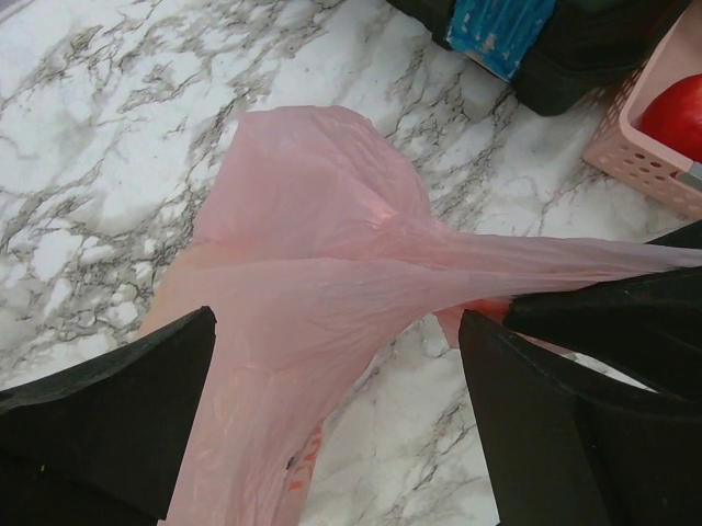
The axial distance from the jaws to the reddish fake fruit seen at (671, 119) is 234 millimetres.
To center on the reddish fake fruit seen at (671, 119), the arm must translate right.
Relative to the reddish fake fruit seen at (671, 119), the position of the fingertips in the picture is lower.
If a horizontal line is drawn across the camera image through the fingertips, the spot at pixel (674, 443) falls below it.
